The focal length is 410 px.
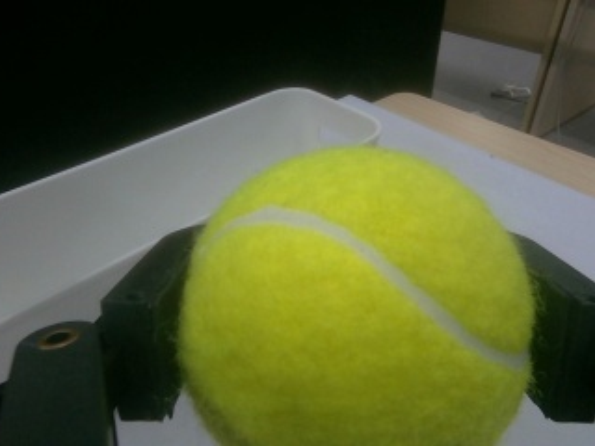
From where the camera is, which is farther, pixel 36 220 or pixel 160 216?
pixel 160 216

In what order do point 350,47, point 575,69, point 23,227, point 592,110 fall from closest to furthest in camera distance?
1. point 23,227
2. point 350,47
3. point 575,69
4. point 592,110

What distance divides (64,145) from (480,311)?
1.101 metres

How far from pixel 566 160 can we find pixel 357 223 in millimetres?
456

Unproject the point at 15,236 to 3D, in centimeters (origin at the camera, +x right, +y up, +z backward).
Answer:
(-15.4, -0.8, -22.3)

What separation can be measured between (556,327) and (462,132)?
43.9cm

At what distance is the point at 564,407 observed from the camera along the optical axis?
6.9 centimetres

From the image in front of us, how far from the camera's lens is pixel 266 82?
1.198m

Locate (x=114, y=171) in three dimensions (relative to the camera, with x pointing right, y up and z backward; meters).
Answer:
(-0.109, 0.030, -0.242)

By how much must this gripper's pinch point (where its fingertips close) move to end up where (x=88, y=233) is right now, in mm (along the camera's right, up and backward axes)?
(-137, 0, -133)

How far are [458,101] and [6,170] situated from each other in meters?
1.836

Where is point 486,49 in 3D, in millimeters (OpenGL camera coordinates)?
(1147, 1058, -2417)

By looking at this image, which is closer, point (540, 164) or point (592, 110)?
point (540, 164)

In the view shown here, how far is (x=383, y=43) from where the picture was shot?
4.200 feet

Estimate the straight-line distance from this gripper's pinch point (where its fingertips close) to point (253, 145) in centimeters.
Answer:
19.8

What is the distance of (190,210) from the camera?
28.3 centimetres

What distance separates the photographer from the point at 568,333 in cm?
6.6

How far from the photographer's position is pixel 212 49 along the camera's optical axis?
1043mm

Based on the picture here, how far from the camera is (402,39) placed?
1.262 m

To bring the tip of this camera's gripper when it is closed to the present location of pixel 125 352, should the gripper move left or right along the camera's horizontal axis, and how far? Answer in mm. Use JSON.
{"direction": "left", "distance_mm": 38}

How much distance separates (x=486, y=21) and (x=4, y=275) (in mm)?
1800

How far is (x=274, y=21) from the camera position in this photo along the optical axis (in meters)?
1.099

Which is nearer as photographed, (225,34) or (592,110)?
(225,34)

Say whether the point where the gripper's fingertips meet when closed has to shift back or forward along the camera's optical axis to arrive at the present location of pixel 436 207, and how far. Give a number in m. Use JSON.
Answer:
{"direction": "back", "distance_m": 0.058}

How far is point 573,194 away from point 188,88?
0.953 metres

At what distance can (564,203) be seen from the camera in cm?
32.5

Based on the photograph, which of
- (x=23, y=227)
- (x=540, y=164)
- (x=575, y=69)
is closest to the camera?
(x=23, y=227)
